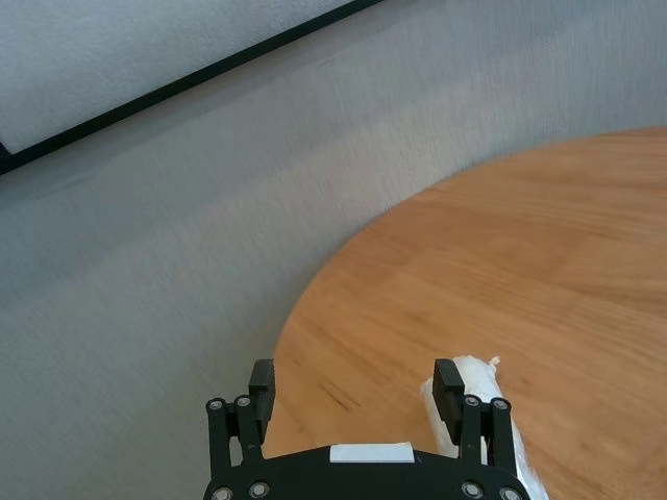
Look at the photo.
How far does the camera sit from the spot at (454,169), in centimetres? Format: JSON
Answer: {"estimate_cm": 58.1}
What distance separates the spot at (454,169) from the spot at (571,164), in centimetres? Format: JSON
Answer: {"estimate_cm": 14.8}
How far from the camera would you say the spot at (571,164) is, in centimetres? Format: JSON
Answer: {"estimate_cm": 48.4}
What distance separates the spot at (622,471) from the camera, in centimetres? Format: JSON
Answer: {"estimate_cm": 21.9}
